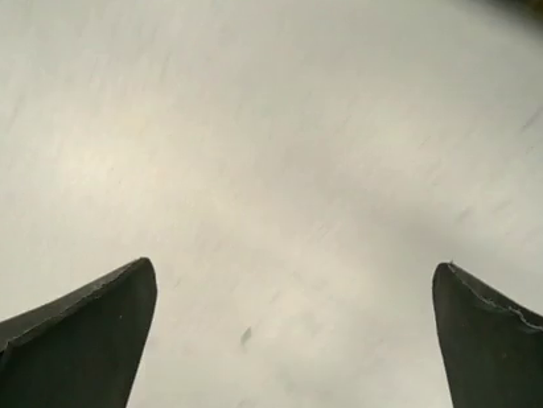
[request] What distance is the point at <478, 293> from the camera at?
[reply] Roughly 11.5 centimetres.
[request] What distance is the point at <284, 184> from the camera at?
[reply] Roughly 33.9 centimetres.
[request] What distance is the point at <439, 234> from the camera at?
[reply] Roughly 30.7 centimetres.
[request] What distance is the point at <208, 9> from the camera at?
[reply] Roughly 35.6 centimetres.
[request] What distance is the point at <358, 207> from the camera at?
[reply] Roughly 32.3 centimetres.
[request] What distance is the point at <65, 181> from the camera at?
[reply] Roughly 39.5 centimetres.
